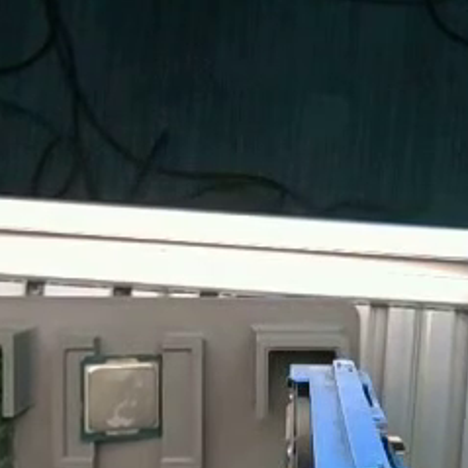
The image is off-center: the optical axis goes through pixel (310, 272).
**Output the position of the processor chip relative to the camera: x, y, z in mm, axes x right, y down, z forward.**
(-84, 54, 342)

